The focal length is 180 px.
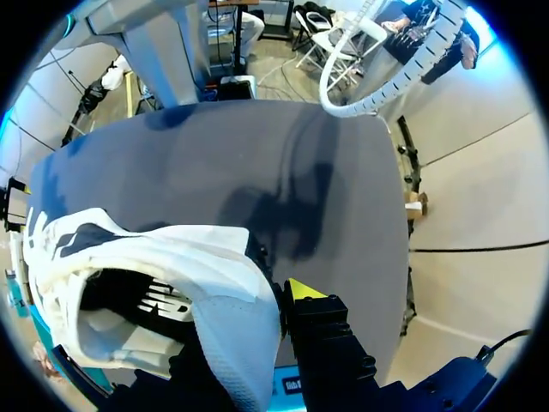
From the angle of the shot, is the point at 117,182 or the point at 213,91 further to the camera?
the point at 213,91

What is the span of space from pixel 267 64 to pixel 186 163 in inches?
65.29

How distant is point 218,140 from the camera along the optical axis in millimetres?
362

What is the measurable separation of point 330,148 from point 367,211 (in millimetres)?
172

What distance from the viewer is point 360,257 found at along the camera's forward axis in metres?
0.364

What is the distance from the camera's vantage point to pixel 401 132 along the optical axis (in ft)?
4.639

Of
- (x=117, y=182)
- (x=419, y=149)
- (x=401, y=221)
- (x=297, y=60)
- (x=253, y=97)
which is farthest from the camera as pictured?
(x=297, y=60)

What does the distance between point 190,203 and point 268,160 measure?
181 mm

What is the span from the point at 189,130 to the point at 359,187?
0.419 m

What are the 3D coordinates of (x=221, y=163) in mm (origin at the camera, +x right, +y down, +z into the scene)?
(-105, -96, 356)

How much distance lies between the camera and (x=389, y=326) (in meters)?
0.345

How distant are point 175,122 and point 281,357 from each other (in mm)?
601

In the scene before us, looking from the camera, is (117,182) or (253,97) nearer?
(117,182)

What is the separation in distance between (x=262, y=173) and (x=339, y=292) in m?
0.300

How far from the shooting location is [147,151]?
0.338m

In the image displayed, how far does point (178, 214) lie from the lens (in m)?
0.329

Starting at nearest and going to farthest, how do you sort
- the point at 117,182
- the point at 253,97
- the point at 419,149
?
the point at 117,182 → the point at 253,97 → the point at 419,149

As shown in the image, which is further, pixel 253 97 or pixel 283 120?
pixel 253 97

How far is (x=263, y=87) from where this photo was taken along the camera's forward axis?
4.240ft

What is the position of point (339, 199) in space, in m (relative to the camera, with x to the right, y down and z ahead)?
(0.145, -0.023, 0.377)

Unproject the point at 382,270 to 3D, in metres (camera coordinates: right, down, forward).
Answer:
(0.265, 0.147, 0.365)

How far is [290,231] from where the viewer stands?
0.352 meters

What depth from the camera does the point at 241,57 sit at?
4.199 ft
